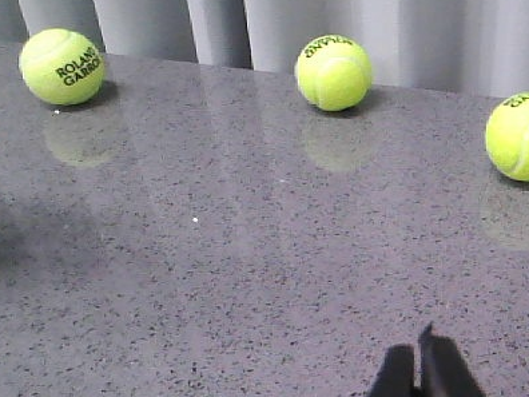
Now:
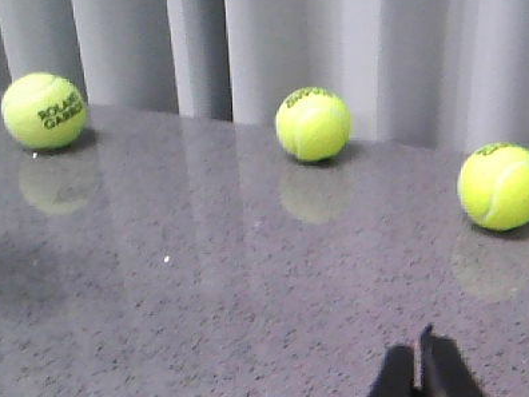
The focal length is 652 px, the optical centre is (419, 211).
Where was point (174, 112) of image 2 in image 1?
[192, 61]
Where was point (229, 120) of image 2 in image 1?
[248, 69]
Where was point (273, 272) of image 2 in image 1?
[301, 231]
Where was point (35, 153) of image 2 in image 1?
[57, 109]
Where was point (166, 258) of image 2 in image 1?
[195, 219]
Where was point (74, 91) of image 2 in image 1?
[90, 46]
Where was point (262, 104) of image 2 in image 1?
[281, 50]
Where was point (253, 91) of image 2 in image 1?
[271, 37]
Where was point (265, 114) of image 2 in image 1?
[284, 60]
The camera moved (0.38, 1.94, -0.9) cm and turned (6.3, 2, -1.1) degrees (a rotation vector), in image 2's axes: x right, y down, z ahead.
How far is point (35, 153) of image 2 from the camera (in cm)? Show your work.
Same point in image 1: (57, 109)
Lens distortion: small
Corrected for the turn = (57, 109) rotated by (-6.3, -2, 1.1) degrees = (32, 173)
Shift in y = 173 - 153 = 20 px
Pixels from centre = 173 - 211 = -38 px
Depth = (focal length * move down - pixels from centre * move ahead) / shift = (652 * 1.94 - (-38) * (-0.9)) / 20 = (1264.88 - 34.2) / 20 = 1230.68 / 20 = 61.5 cm
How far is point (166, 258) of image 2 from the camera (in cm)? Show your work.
Same point in image 1: (195, 219)
Lens distortion: small
Corrected for the turn = (195, 219) rotated by (-6.3, -2, 1.1) degrees = (167, 287)
Shift in y = 287 - 258 = 29 px
Pixels from centre = 287 - 211 = 76 px
Depth = (focal length * move down - pixels from centre * move ahead) / shift = (652 * 1.94 - 76 * (-0.9)) / 29 = (1264.88 - (-68.4)) / 29 = 1333.28 / 29 = 46.0 cm
